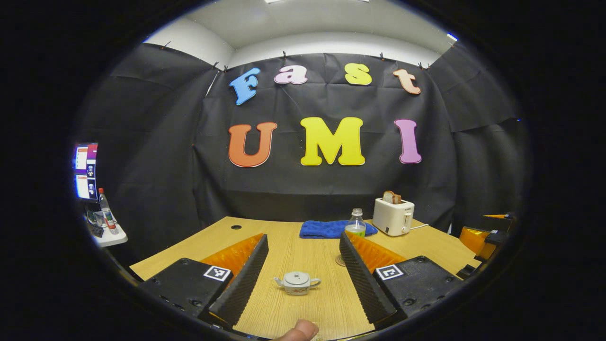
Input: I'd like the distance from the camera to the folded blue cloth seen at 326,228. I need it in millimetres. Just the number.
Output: 598
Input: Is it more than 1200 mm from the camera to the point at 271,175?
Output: No
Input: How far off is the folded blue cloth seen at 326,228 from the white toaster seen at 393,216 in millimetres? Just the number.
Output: 281
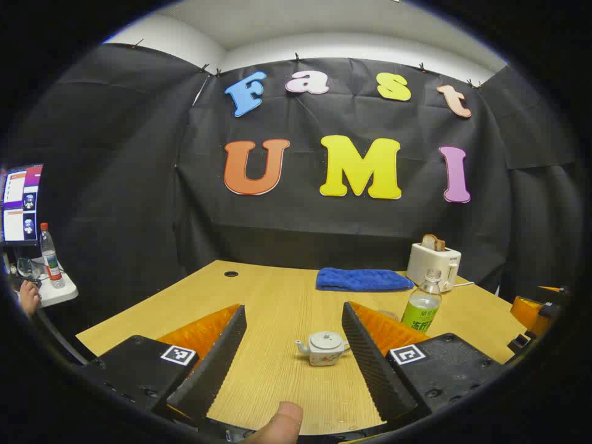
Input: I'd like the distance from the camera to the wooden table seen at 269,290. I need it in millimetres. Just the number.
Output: 560
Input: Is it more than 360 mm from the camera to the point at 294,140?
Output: Yes
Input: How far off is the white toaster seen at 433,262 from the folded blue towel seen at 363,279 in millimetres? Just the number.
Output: 242
